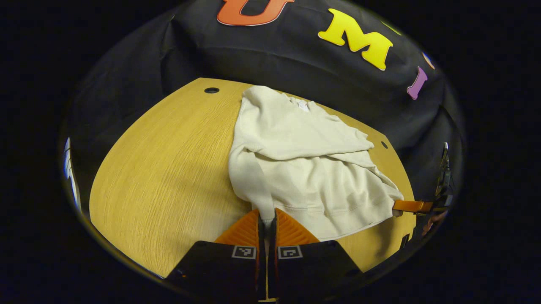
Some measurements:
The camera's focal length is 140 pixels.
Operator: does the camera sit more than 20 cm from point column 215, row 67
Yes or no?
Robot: Yes
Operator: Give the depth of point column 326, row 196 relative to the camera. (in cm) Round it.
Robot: About 19 cm
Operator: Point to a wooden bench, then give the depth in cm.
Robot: column 169, row 169, 18 cm
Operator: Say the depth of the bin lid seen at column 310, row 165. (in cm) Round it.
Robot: No bin lid in view
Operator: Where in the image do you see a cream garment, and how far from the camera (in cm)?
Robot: column 304, row 160, 25 cm
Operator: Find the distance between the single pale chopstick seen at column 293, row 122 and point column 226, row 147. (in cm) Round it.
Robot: Not in the image
